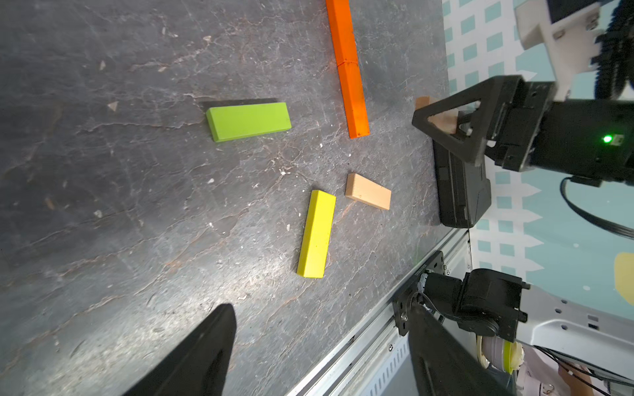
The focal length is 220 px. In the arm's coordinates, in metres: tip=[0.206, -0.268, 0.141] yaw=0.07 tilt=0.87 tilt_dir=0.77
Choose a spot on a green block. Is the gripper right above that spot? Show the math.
Green block: at (249, 120)
Where the gripper would land: (219, 261)
Offset right in the image ≈ 0.019 m
Offset up in the image ≈ 0.116 m
Image right, in the arm's axes = (cos(yaw), sin(yaw)) = (cos(0.07), sin(0.07)) = (0.998, 0.070)
Image up, in the arm's axes = (-sin(yaw), cos(yaw)) = (-0.070, 0.998)
Move = offset right * image right + offset up * image up = 0.019 * (0.998, 0.070) + 0.116 * (-0.070, 0.998) = (0.011, 0.117) m
New position = tip + move = (0.206, -0.268) + (0.011, 0.117) = (0.217, -0.151) m
Length of the move = sqrt(0.011^2 + 0.117^2) = 0.118 m
Lined up (within 0.02 m)? 0.118 >= 0.02, so no
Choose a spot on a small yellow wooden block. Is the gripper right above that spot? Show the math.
Small yellow wooden block: at (364, 190)
Where the gripper would land: (219, 261)
Offset right in the image ≈ 0.183 m
Offset up in the image ≈ 0.062 m
Image right, in the arm's axes = (cos(yaw), sin(yaw)) = (cos(0.07), sin(0.07)) = (0.998, 0.070)
Image up, in the arm's axes = (-sin(yaw), cos(yaw)) = (-0.070, 0.998)
Move = offset right * image right + offset up * image up = 0.183 * (0.998, 0.070) + 0.062 * (-0.070, 0.998) = (0.178, 0.075) m
New position = tip + move = (0.206, -0.268) + (0.178, 0.075) = (0.384, -0.193) m
Length of the move = sqrt(0.178^2 + 0.075^2) = 0.193 m
Lined up (within 0.02 m)? 0.193 >= 0.02, so no
